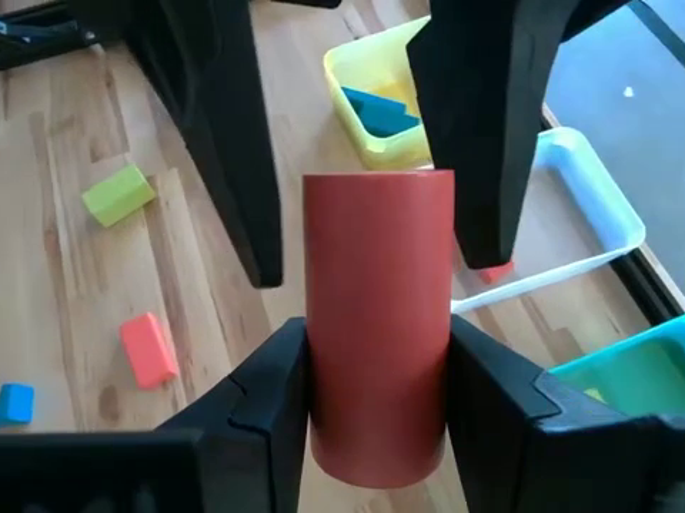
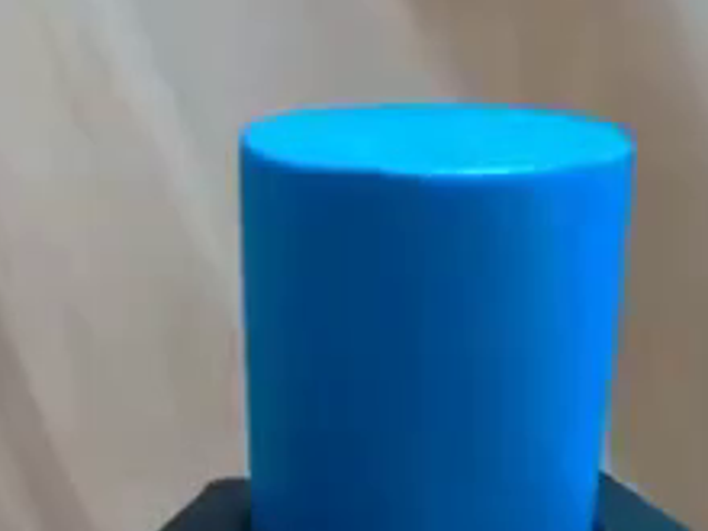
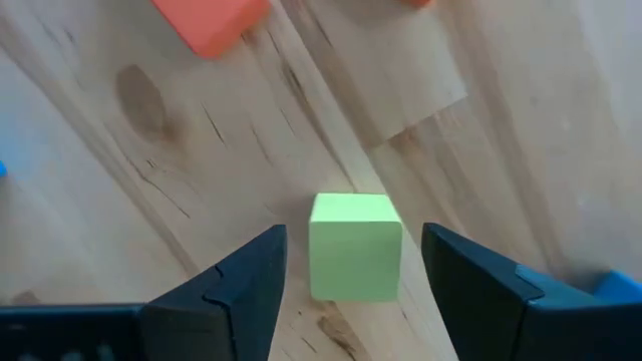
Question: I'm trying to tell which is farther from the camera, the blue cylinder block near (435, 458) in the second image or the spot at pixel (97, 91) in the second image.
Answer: the spot at pixel (97, 91) in the second image

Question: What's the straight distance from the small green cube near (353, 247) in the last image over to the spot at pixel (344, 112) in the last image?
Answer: around 5.1 cm

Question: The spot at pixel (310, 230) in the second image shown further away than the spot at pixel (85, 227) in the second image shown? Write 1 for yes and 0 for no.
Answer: 0

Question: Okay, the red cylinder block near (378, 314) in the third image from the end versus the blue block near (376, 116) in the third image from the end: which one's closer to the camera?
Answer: the red cylinder block

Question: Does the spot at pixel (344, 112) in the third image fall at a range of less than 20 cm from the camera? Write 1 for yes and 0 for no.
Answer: 1

